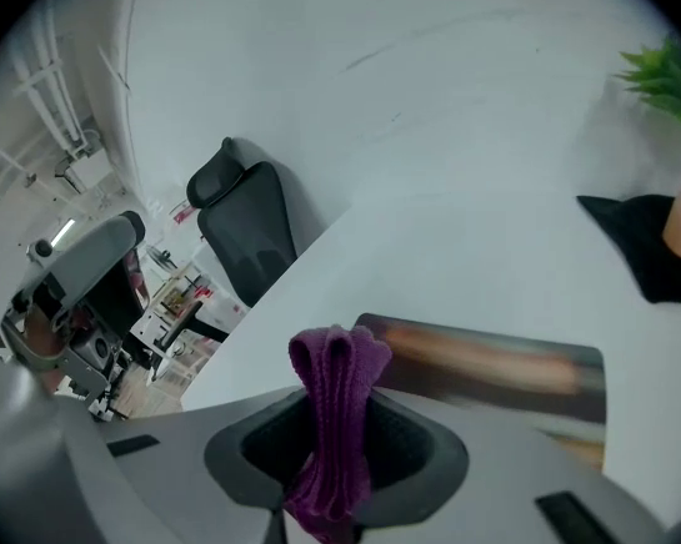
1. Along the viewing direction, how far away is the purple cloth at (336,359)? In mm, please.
The purple cloth at (336,359) appears at a camera distance of 91 mm.
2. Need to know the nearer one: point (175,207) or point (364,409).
Point (175,207) and point (364,409) differ in depth, and the closer of them is point (364,409).
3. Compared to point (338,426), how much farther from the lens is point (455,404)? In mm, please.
Relative to the camera, point (455,404) is deeper than point (338,426) by 31 mm.
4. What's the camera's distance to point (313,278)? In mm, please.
From where the picture was taken, point (313,278) is about 328 mm away.
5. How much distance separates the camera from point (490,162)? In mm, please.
Point (490,162) appears at a camera distance of 270 mm.
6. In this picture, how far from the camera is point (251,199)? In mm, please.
Point (251,199) appears at a camera distance of 621 mm.
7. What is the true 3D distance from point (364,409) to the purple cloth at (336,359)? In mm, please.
Point (364,409) and the purple cloth at (336,359) sit about 29 mm from each other.
